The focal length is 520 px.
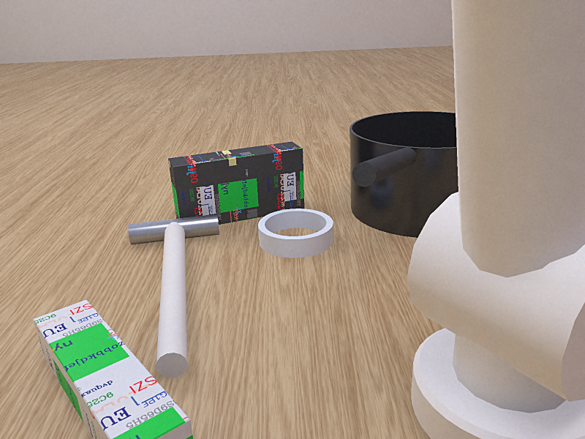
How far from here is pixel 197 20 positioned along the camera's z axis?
102.93 inches

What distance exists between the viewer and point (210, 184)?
67.4cm

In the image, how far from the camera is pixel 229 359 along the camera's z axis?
1.445 feet

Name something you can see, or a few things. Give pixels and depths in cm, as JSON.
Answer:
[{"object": "hammer", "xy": [172, 284], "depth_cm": 50.9}, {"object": "pot", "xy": [411, 186], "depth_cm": 61.7}, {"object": "box", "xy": [238, 182], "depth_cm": 68.7}]

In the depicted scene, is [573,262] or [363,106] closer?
[573,262]

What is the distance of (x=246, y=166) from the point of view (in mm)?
682

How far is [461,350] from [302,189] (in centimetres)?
41.1

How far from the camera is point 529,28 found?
22.3 cm

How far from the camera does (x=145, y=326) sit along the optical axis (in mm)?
489

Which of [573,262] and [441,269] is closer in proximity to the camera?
[573,262]

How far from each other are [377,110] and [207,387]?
1.036m

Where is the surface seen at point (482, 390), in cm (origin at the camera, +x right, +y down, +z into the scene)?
(12.4, 11.1, 33.7)

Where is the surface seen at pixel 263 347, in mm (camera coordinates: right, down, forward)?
(-25, 112, 454)

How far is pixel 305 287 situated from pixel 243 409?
17.9cm

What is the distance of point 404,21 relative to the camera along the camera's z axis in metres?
2.639

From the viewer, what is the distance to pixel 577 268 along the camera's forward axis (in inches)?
10.67

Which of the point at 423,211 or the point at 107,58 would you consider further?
the point at 107,58

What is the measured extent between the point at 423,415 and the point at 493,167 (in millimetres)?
185
